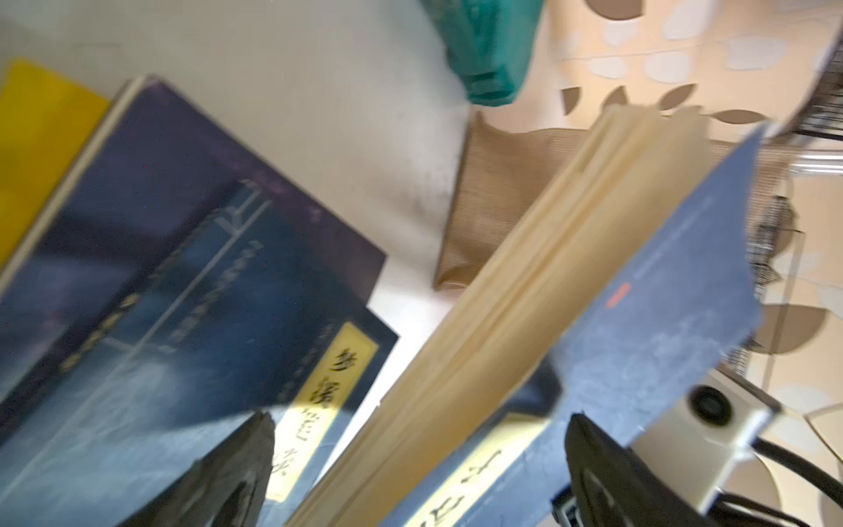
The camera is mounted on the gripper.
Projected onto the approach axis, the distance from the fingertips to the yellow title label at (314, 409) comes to 0.052 metres.
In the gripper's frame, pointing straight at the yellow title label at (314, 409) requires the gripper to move down.
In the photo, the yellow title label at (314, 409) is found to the left of the gripper.
